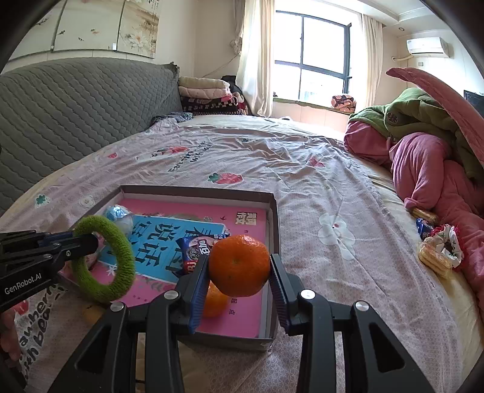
**Question:** Does the orange located at (239, 264) have a width larger than 0.08 m?
1. No 2. Yes
**Answer:** 1. No

**Question:** What's the distance to the orange located at (239, 264) from the camera position?
1. 0.10 m 2. 0.06 m
**Answer:** 1. 0.10 m

